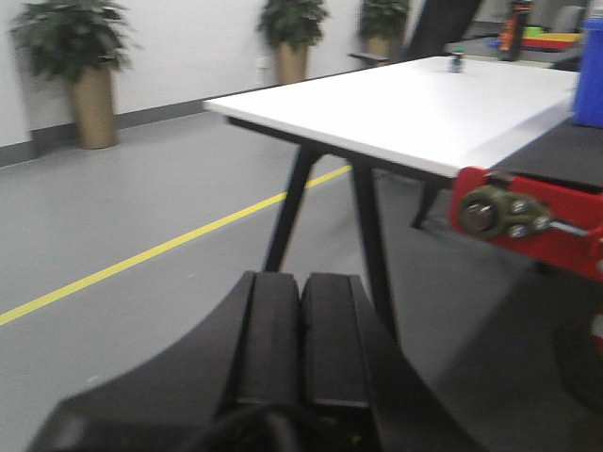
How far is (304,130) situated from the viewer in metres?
0.951

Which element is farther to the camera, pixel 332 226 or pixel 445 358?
pixel 332 226

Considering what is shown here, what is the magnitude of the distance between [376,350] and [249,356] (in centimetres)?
2.4

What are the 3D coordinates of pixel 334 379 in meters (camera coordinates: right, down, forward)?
(0.007, 0.029, 0.079)

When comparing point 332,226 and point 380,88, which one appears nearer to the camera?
point 380,88

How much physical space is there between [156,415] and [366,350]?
41 mm

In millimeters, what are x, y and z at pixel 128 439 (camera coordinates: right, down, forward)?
(-19, 28, 56)

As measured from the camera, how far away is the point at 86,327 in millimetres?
1483

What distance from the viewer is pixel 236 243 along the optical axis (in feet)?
6.376

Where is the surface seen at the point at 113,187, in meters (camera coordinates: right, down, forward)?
(-0.976, -0.099, 2.582)

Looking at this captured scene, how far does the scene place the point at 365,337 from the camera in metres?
0.092

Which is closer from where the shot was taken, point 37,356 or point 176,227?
point 37,356

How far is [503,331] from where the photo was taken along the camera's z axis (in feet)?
4.955

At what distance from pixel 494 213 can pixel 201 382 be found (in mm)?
588

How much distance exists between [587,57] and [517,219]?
401 mm

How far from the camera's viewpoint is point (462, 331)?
4.950 feet

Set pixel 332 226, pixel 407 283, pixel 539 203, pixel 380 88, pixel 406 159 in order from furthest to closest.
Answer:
pixel 332 226, pixel 407 283, pixel 380 88, pixel 406 159, pixel 539 203

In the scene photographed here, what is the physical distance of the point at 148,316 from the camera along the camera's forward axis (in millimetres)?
1530

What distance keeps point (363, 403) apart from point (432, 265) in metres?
1.927

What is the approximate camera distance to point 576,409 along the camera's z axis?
4.091 feet

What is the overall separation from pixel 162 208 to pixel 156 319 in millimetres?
859

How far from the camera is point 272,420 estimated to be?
2.57 inches

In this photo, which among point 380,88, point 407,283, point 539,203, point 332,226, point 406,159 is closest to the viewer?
point 539,203
